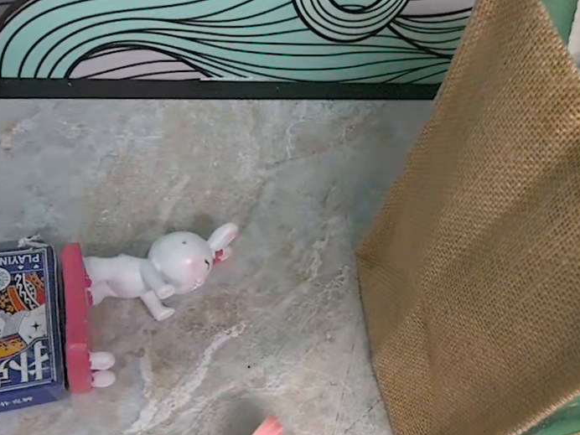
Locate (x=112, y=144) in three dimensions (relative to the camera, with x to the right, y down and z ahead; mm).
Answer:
(-123, -47, 463)

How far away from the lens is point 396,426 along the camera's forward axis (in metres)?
0.36

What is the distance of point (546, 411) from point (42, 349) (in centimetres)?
27.7

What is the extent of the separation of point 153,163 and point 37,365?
0.17 m

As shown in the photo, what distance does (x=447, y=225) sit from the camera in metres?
0.29

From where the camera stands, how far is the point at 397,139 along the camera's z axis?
51.7 cm

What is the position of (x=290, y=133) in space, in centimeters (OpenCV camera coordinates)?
(0.5, -6.4, 49.9)

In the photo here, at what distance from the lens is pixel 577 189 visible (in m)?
0.20

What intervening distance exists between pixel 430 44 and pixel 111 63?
0.29m

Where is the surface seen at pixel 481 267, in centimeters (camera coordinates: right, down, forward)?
(9.4, 2.3, 26.3)

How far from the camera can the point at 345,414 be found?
36.9 centimetres

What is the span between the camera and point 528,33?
0.23 meters

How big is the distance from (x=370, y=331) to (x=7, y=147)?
10.81 inches

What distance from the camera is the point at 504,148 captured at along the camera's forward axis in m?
0.24

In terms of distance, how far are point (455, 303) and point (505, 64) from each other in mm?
115

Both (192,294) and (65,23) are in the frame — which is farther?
(65,23)

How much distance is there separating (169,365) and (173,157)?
15.7cm

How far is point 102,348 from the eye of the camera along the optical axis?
0.38 m

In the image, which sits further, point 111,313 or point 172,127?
point 172,127

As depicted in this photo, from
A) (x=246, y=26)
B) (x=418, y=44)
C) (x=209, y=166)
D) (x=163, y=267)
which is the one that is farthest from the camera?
(x=418, y=44)

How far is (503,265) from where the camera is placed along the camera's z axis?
0.812ft

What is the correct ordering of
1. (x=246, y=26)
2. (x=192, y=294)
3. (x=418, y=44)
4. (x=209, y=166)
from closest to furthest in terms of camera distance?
1. (x=192, y=294)
2. (x=209, y=166)
3. (x=246, y=26)
4. (x=418, y=44)

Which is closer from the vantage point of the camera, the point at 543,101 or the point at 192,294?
the point at 543,101
